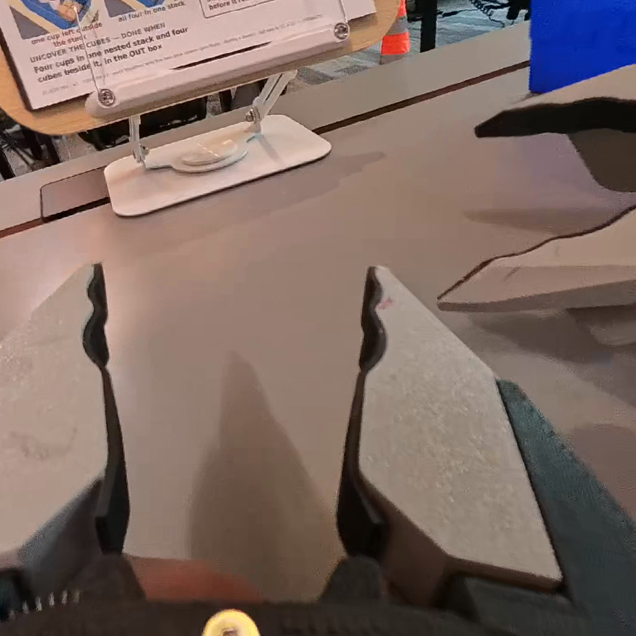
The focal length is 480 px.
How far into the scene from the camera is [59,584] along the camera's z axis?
0.207ft

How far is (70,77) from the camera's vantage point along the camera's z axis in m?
0.318

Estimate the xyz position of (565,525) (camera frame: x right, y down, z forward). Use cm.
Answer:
(3.2, 2.8, 7.3)

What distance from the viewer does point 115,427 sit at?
78 millimetres

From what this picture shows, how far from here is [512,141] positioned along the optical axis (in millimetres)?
456

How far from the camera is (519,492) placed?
0.076m

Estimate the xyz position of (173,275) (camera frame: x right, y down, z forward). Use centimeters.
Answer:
(-11.0, -3.1, 34.2)

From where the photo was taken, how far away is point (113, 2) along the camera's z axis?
322mm

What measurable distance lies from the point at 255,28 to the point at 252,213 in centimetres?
14.1

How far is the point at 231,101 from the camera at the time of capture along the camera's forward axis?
2.519m

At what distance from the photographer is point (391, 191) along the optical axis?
0.410m

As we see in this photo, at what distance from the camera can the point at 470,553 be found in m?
0.067

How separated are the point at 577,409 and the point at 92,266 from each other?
211mm

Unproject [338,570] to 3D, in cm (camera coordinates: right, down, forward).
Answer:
(0.2, 3.1, 6.2)
